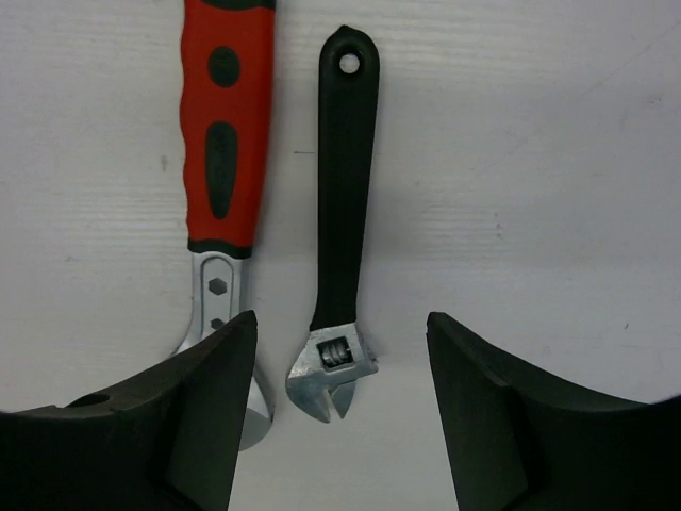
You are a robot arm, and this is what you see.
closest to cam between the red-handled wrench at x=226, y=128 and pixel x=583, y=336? The red-handled wrench at x=226, y=128
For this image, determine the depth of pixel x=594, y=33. 0.165 metres
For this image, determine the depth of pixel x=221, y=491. 0.107 metres
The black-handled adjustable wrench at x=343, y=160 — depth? 0.178 metres
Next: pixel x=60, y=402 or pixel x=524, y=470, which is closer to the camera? Pixel x=524, y=470
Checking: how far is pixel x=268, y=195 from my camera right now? 0.189 metres
